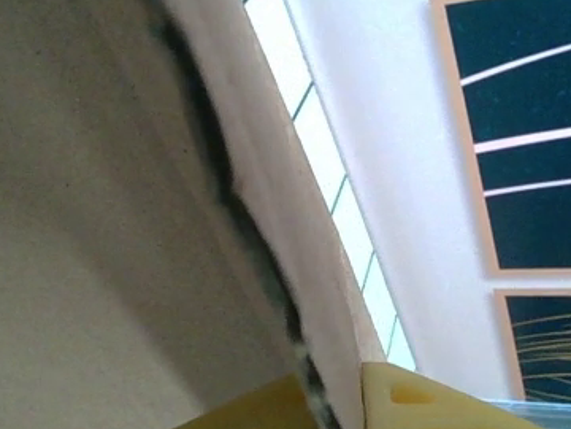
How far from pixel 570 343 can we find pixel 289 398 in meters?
0.718

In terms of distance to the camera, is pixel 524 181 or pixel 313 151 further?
pixel 524 181

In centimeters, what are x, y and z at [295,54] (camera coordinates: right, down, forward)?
(0.8, -12.5, 48.5)

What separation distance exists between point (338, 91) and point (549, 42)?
0.597ft

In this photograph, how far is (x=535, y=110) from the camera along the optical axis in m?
0.514

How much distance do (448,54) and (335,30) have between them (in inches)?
3.78

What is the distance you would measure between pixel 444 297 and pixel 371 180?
189mm

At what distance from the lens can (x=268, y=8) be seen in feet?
1.475

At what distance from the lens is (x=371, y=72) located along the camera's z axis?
534mm

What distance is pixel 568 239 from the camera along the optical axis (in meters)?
0.601

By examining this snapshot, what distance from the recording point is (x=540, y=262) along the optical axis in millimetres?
633

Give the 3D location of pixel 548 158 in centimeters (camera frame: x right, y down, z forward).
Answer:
(23.6, -5.0, 54.3)

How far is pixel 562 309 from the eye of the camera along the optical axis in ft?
2.204

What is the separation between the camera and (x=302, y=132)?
0.494 meters

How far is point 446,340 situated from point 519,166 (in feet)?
0.948

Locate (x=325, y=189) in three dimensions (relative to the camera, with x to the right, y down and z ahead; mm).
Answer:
(35, -21, 529)

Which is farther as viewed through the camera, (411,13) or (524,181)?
(524,181)

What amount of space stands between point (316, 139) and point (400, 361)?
0.298 m

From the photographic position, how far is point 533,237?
2.011 ft

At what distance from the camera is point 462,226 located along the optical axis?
63.0 cm
